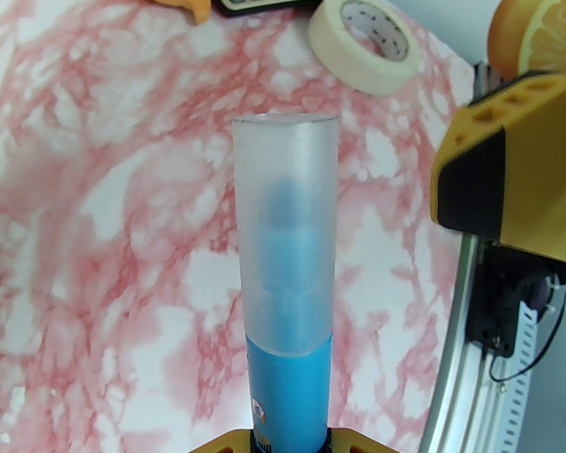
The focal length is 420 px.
Give me the range from the camera to point (130, 147). I need it in m. Answer in JSON.

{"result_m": 0.270}

Can you tell how far point (108, 194) is from the camera (m)? Answer in JSON.

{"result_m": 0.254}

how much further is point (561, 11) than point (210, 82) from the cam
I need it in m. Answer in JSON.

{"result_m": 0.088}

I'd like to know how much farther point (350, 25) is than point (531, 102) from where the camera is. I need it in m. Answer in JSON.

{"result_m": 0.315}

